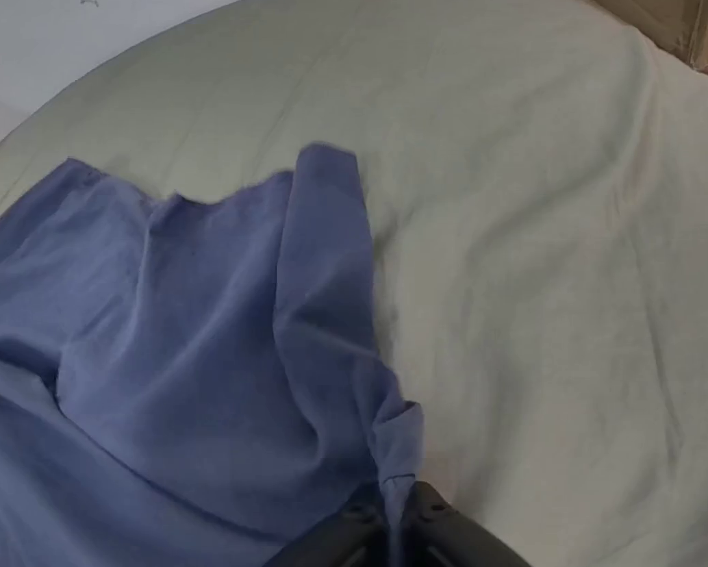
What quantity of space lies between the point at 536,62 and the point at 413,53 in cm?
10.6

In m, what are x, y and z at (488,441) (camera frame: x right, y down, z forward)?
(0.048, 0.057, 0.127)

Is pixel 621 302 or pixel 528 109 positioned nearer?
pixel 621 302

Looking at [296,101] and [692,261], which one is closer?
[692,261]

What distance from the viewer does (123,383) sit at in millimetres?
168

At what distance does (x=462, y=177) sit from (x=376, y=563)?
0.186 m

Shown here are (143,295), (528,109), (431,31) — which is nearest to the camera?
(143,295)

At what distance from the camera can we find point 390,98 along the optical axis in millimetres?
266

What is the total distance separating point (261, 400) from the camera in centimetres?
15.3

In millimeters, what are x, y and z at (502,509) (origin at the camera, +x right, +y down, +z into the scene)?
(51, 77, 112)

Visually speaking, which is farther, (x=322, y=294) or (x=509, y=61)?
(x=509, y=61)

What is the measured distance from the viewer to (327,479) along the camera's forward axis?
13.0 cm

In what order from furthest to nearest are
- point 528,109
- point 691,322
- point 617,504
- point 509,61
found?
point 509,61 > point 528,109 > point 691,322 > point 617,504

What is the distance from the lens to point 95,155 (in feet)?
1.175

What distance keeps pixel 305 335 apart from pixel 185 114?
0.984 feet

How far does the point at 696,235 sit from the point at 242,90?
0.373 meters

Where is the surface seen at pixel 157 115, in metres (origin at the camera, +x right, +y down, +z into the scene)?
(-0.210, -0.182, 0.363)

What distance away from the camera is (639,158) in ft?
0.620

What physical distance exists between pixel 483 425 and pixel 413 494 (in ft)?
0.164

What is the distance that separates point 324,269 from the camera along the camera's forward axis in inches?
6.62

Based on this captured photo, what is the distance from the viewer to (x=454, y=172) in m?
0.207

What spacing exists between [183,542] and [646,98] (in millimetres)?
400

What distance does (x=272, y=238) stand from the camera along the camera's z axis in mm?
189
